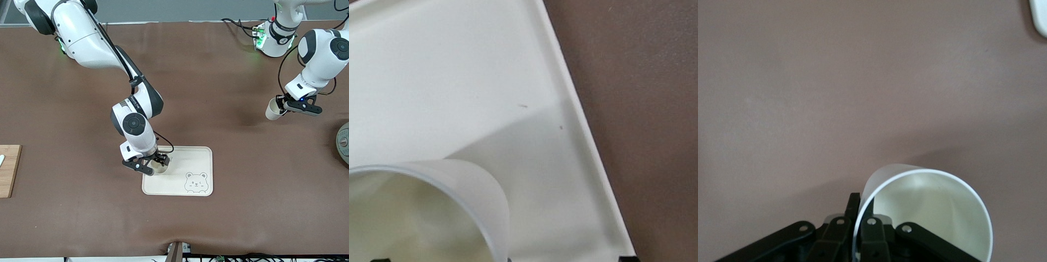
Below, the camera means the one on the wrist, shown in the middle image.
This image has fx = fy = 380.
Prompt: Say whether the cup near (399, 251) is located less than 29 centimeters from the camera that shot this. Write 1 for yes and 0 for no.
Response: 1

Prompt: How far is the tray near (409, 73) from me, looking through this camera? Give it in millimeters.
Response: 200

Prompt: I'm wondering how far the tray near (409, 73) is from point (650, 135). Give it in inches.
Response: 5.0

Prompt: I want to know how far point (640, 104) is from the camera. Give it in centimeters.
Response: 19.2

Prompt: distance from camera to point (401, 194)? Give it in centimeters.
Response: 19.5

